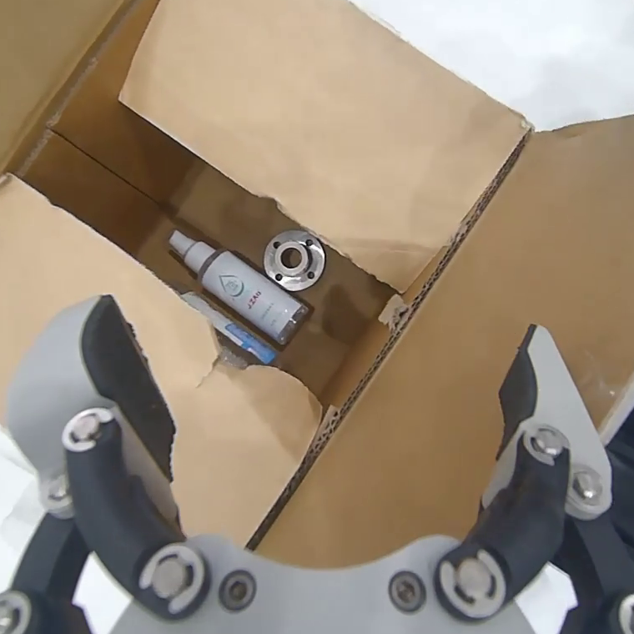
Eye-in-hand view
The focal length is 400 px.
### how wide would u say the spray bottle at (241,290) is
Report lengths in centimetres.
approximately 3.7 centimetres

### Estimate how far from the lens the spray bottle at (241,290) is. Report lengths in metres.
approximately 0.321 metres

